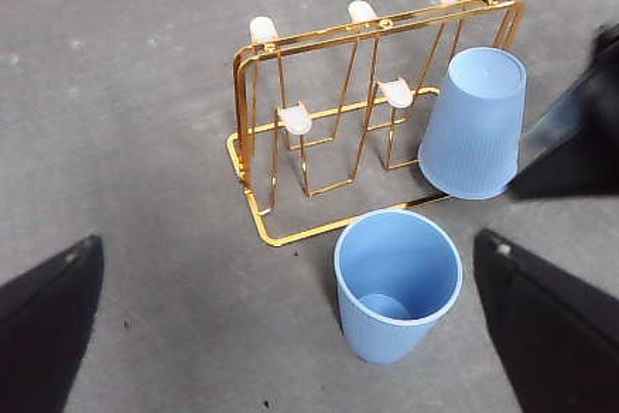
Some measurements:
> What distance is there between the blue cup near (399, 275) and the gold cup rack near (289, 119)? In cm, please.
14.6 centimetres.
